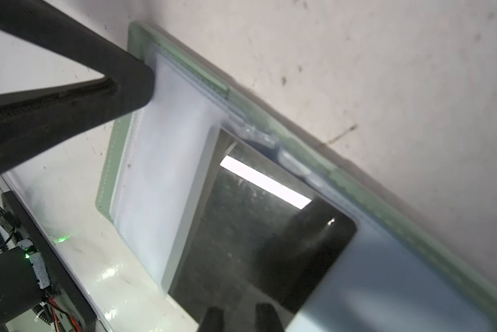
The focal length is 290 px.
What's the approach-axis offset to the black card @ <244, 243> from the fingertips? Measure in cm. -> 2.5
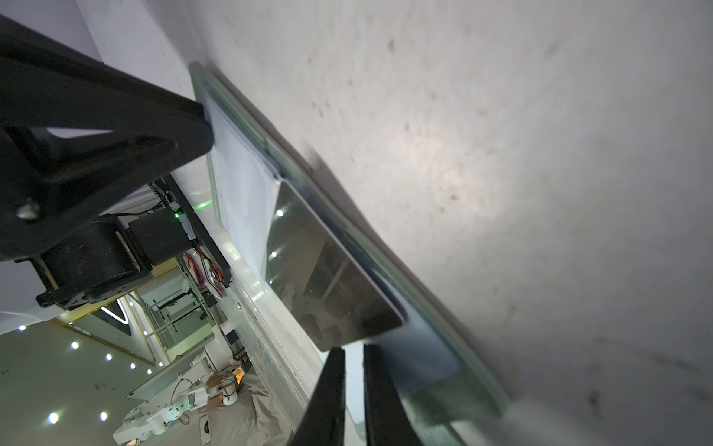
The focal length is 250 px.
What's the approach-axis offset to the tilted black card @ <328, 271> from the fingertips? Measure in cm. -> 1.3
